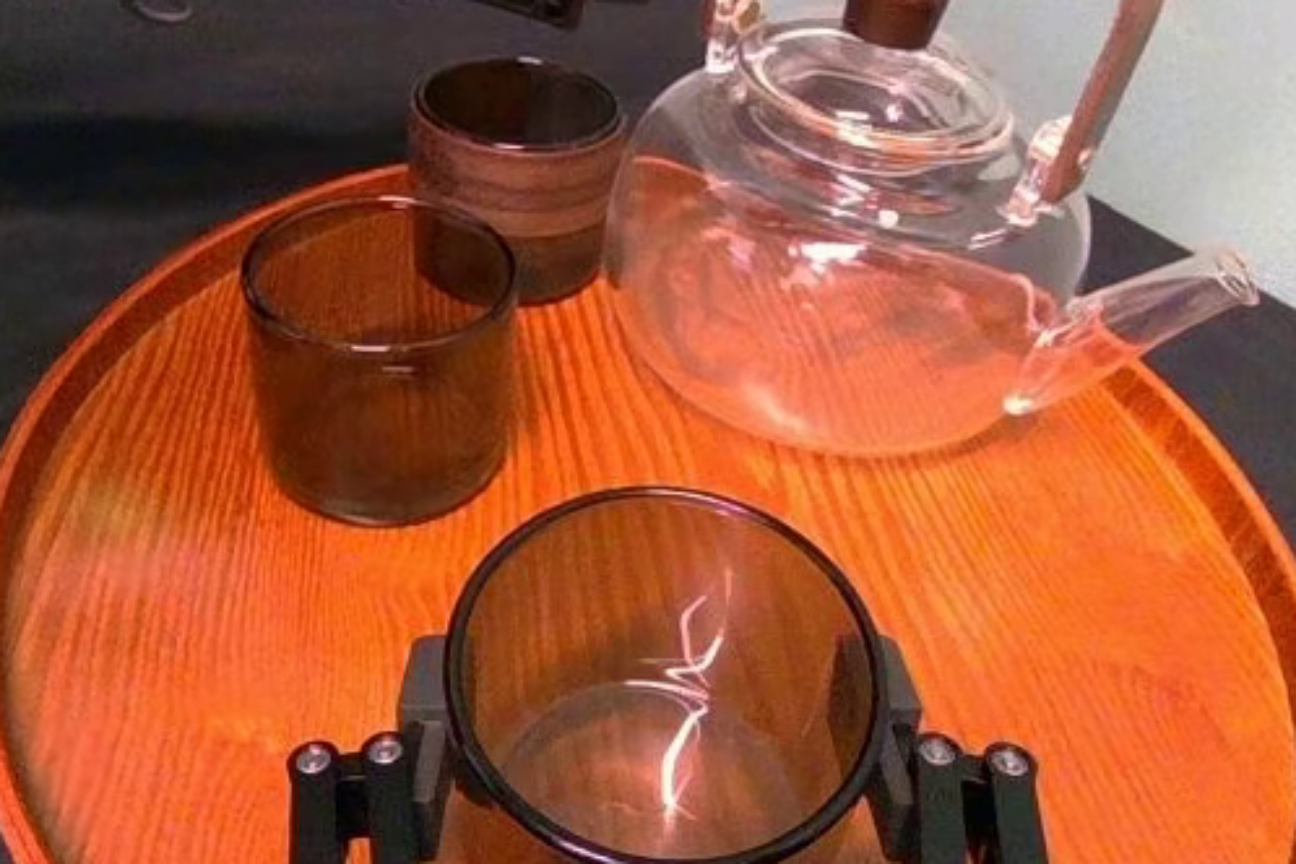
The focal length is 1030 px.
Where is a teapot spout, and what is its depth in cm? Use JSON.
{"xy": [1112, 326], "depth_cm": 26.6}
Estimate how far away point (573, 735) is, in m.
0.191
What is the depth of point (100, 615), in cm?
23.1
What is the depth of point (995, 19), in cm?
49.2
